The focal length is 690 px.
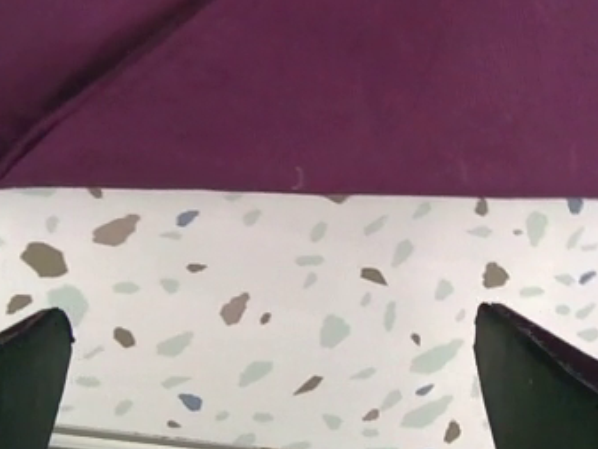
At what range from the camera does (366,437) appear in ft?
1.390

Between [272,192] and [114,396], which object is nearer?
[272,192]

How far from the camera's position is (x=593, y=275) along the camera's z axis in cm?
40.3

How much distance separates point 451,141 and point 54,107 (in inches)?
7.04

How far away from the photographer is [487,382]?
0.141m

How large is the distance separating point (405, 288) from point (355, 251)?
1.60 inches

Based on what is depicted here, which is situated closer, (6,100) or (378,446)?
(6,100)

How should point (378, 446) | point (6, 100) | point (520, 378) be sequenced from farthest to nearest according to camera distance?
point (378, 446) > point (6, 100) > point (520, 378)

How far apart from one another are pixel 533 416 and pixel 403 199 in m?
0.234

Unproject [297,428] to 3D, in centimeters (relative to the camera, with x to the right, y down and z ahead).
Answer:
(-0.1, 11.8, 40.4)

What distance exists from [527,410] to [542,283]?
298mm

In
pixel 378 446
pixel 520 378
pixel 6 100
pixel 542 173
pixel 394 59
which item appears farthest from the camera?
pixel 378 446

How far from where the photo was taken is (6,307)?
1.041ft

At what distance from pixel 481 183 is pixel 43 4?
8.52 inches

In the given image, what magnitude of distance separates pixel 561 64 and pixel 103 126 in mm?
211

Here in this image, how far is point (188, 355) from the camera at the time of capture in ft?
1.172

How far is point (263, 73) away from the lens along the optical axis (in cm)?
28.8

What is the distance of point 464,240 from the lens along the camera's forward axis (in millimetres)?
365

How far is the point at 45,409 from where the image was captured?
13.5 centimetres

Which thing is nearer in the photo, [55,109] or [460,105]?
[55,109]

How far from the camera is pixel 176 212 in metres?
0.314

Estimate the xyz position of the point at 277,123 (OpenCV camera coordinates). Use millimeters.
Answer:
(-9, -44, 301)

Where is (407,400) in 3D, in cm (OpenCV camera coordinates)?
(6.5, 10.5, 41.6)
